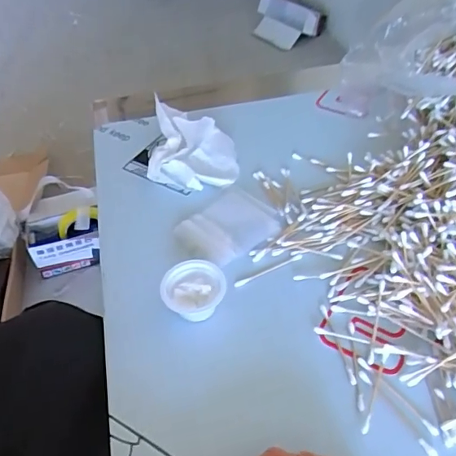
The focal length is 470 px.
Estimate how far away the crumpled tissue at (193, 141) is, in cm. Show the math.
Edges: (156, 93), (156, 182)
Real size ≈ 10.1 cm
Size in pixels = 182 − 93 = 89 px
Distance from the camera = focal length × real size ÷ size in pixels = 470 × 10.1 ÷ 89 = 53.3 cm
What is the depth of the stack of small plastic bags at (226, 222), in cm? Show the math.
Edges: (192, 255), (263, 203)
Real size ≈ 8.8 cm
Size in pixels = √((263 − 192)² + (255 − 203)²) = 88 px
Distance from the camera = focal length × real size ÷ size in pixels = 470 × 8.8 ÷ 88 = 47.0 cm
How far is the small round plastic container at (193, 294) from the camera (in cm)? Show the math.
Edges: (159, 289), (226, 289)
Real size ≈ 5.8 cm
Size in pixels = 226 − 159 = 67 px
Distance from the camera = focal length × real size ÷ size in pixels = 470 × 5.8 ÷ 67 = 40.7 cm
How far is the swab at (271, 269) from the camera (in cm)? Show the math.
Edges: (234, 286), (302, 255)
Real size ≈ 7.0 cm
Size in pixels = √((302 − 234)² + (286 − 255)²) = 75 px
Distance from the camera = focal length × real size ÷ size in pixels = 470 × 7.0 ÷ 75 = 43.9 cm
